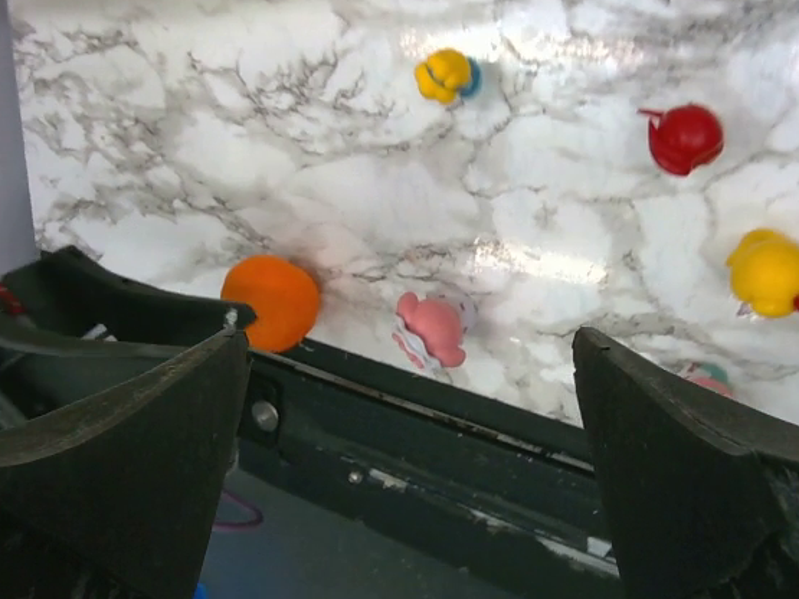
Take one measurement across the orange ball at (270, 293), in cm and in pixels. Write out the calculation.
Actual span ≈ 7.2 cm
Endpoints: (249, 258), (299, 340)
Span in pixels = √((299 - 249)² + (340 - 258)²) = 96 px
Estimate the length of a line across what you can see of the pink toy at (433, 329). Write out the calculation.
Actual span ≈ 5.0 cm
Endpoints: (395, 329), (468, 329)
Span in pixels = 468 - 395 = 73 px
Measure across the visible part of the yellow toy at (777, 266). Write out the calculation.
Actual span ≈ 3.7 cm
Endpoints: (750, 305), (795, 243)
Span in pixels = √((795 - 750)² + (305 - 243)²) = 77 px
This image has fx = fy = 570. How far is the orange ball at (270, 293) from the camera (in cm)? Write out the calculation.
Distance = focal length × actual span / span in pixels = 570 × 7.2 / 96 = 42.8 cm
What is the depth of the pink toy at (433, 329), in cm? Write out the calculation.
Distance = focal length × actual span / span in pixels = 570 × 5.0 / 73 = 39.0 cm
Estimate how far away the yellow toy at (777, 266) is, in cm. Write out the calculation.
Distance = focal length × actual span / span in pixels = 570 × 3.7 / 77 = 27.4 cm
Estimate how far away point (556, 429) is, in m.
0.41
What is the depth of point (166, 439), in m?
0.10
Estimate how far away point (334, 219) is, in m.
0.44
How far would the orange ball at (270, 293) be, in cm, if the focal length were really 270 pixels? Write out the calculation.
Distance = focal length × actual span / span in pixels = 270 × 7.2 / 96 = 20.2 cm
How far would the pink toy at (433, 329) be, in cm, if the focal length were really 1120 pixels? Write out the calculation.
Distance = focal length × actual span / span in pixels = 1120 × 5.0 / 73 = 76.7 cm
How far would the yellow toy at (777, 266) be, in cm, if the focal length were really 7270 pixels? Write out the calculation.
Distance = focal length × actual span / span in pixels = 7270 × 3.7 / 77 = 349.3 cm
